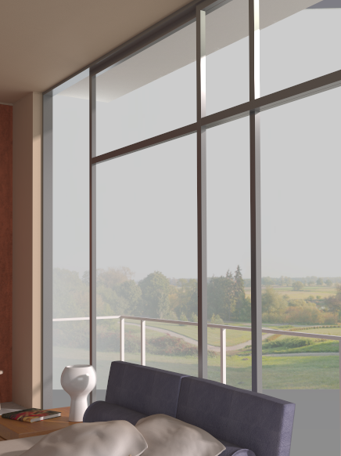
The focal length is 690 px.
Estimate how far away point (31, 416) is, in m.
4.48
